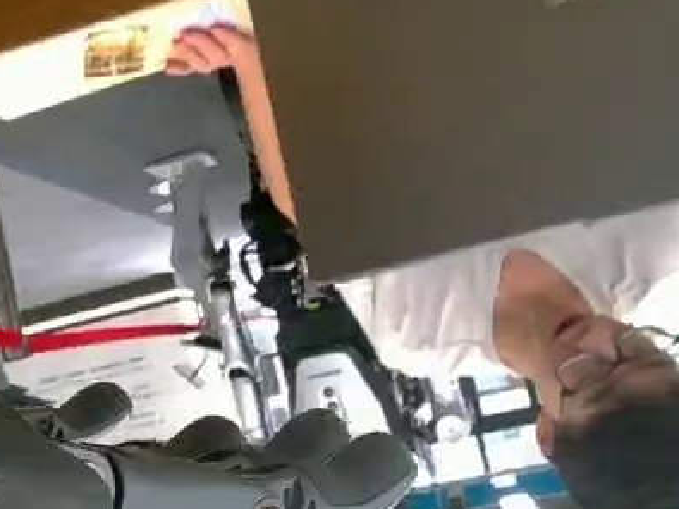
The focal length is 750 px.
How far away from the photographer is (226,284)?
229.5 centimetres

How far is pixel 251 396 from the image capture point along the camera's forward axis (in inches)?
89.47

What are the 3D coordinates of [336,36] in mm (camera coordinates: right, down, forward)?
(-3, -119, 413)

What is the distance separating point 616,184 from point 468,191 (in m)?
0.07

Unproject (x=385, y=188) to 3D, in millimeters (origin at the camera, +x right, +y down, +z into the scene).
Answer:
(21, -33, 382)

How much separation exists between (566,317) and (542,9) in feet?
2.08

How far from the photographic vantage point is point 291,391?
85.96 inches

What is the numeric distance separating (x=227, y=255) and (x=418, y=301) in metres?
1.41

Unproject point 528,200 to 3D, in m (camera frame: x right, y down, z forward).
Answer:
(0.088, -0.026, 0.375)

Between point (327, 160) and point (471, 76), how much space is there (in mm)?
86

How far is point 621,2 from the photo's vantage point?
0.40 m

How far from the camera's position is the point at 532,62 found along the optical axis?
0.40m

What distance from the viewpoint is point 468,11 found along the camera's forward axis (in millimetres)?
411

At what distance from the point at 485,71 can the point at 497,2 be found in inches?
1.64

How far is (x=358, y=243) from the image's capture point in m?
0.37

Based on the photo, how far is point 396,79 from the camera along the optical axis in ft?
1.32

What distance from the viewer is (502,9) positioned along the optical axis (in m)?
0.41
